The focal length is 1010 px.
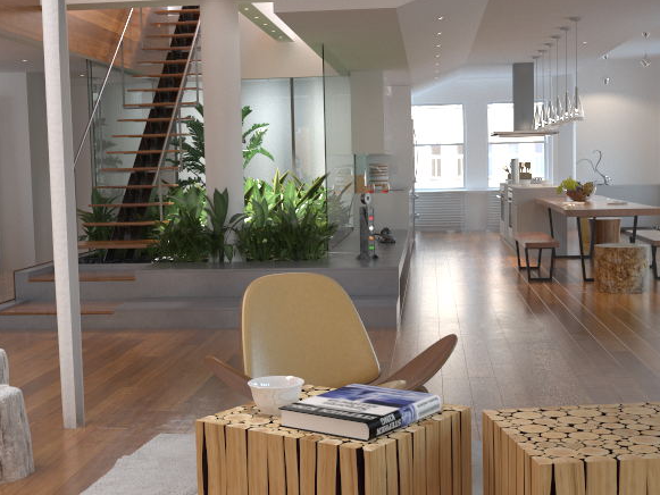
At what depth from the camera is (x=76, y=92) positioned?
13.2 m

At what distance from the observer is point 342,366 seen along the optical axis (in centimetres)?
395

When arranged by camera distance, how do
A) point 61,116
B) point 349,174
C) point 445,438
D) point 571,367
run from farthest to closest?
point 349,174 > point 571,367 > point 61,116 > point 445,438

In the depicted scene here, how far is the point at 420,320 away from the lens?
294 inches

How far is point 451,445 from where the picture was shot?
2624 millimetres

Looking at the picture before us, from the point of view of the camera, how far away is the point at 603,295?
8594 millimetres

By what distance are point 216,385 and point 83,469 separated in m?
1.52

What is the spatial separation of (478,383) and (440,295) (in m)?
3.52

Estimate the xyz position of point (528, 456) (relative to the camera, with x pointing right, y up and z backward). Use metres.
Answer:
(0.44, -0.47, -2.25)

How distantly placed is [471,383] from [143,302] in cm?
323

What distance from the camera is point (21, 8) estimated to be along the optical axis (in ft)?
26.6

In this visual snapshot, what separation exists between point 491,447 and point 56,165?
105 inches

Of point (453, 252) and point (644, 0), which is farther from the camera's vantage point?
point (453, 252)

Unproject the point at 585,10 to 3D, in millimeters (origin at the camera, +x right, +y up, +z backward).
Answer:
(2356, 2183, -9305)

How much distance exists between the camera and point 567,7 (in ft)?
29.7

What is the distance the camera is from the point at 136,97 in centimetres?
1171

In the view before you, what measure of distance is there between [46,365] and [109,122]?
16.6 feet

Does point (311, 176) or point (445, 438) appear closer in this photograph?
point (445, 438)

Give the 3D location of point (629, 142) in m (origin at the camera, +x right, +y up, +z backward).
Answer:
(4.80, 1.68, -16.17)

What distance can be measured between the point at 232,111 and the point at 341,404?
6.19m

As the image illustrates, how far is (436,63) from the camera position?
12398mm

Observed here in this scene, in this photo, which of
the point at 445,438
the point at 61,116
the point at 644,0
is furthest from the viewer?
the point at 644,0

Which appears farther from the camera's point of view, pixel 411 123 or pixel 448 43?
pixel 411 123
